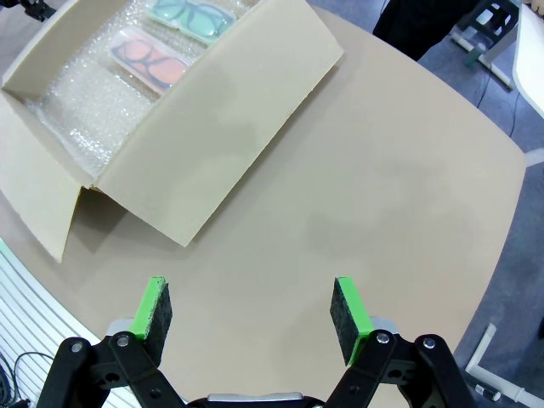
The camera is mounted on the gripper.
Is the surface at (x=478, y=28) further away from the camera than the surface at (x=322, y=323)? yes
What is the distance between the camera and the surface at (x=21, y=230)? Reply in plain English. 36.9 centimeters, roughly.
How much is the distance from the surface at (x=374, y=260) to the surface at (x=52, y=14)? Reply in plain English. Best guess: 74.5 centimeters.
What distance is the surface at (x=433, y=369) from the camera at? Reply in plain English. That's 8.1 centimeters.
How far apart are the surface at (x=478, y=28) and the surface at (x=21, y=230) in real space, point to point? Reply in plain English. Around 227.3 centimeters.
Estimate how far from the lens the surface at (x=374, y=260) is. Reply in plain English. It's roughly 37.6 centimeters from the lens.
Which one is more in the foreground, the surface at (x=165, y=136) or the surface at (x=52, y=14)? Reply in plain English. The surface at (x=165, y=136) is the nearer one.
Distance from the surface at (x=322, y=323) to the surface at (x=165, y=136)? Reply in plain English. I'd say 28.8 centimeters.
